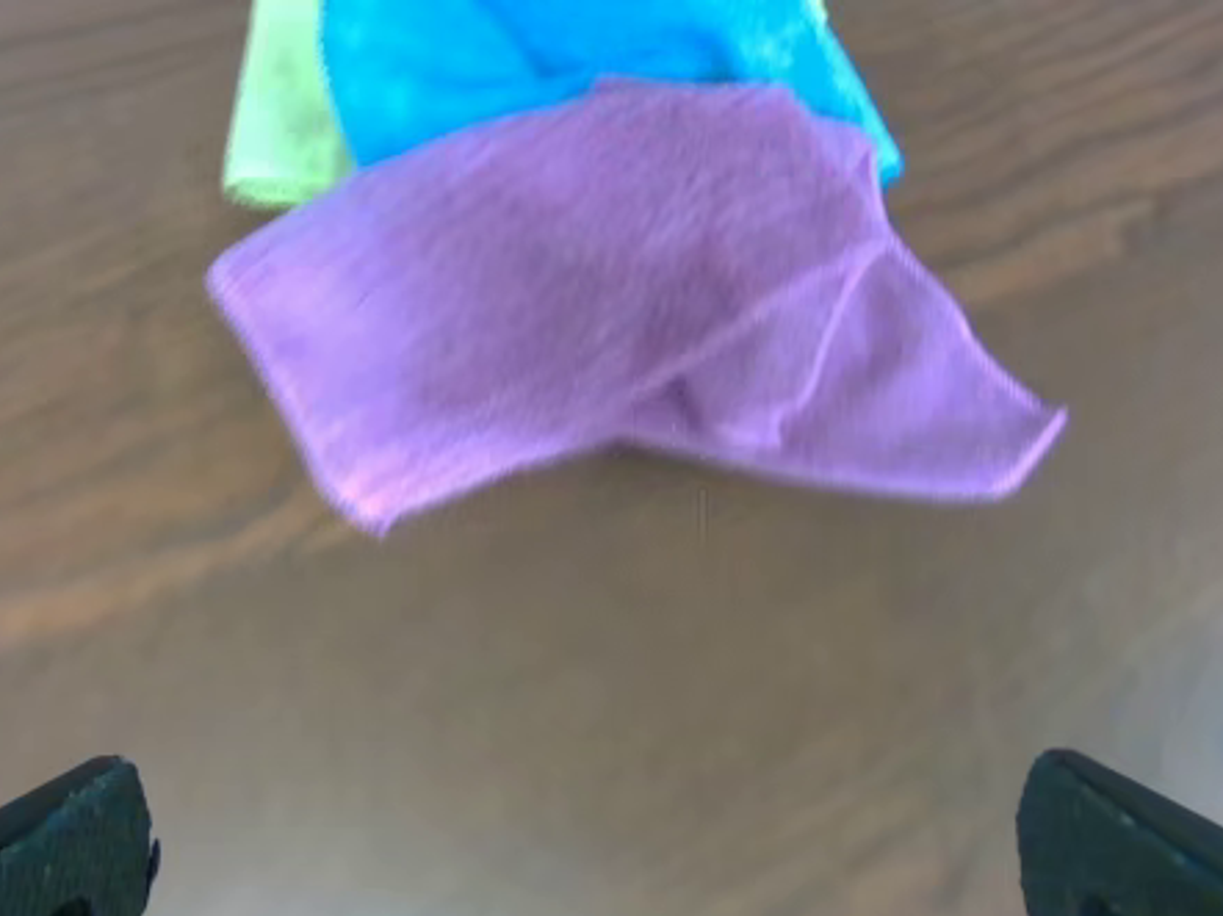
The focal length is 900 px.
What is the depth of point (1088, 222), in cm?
34.1
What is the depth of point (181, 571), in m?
0.288
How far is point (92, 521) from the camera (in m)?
0.290
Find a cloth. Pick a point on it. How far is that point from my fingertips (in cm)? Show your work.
Where the fingertips would meet: pixel (568, 824), depth ≈ 9.5 cm
Cloth: pixel (538, 300), depth ≈ 27.1 cm
Forward = object depth - fingertip depth = 27.1 - 9.5 = 17.6 cm
Right of the fingertips ≈ -0.9 cm
Down from the fingertips ≈ -9.3 cm
Distance = √(forward² + right² + down²) = √(17.6² + (-0.9)² + (-9.3)²) = 19.9 cm
